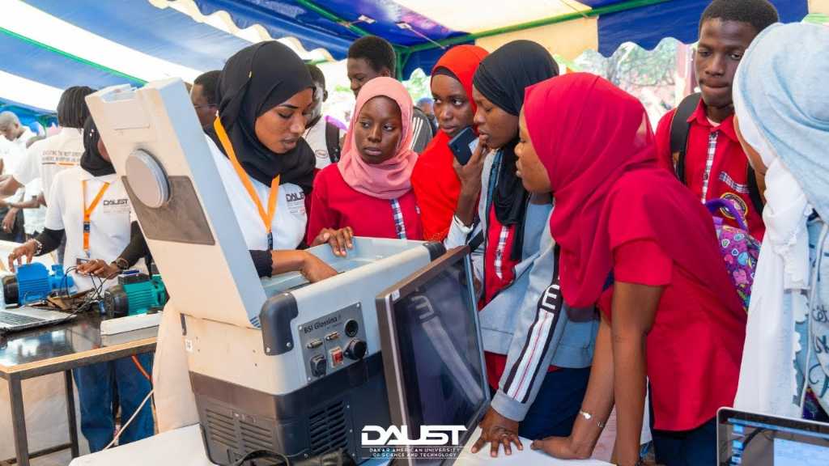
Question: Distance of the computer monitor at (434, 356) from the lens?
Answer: 1.78 m

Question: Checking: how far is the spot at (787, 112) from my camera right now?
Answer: 1.77 m

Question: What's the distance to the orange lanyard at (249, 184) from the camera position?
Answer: 2.31 m

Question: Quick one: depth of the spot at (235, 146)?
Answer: 2.34 m

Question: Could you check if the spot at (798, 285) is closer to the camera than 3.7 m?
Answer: yes

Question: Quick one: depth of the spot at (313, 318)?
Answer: 1.72 m

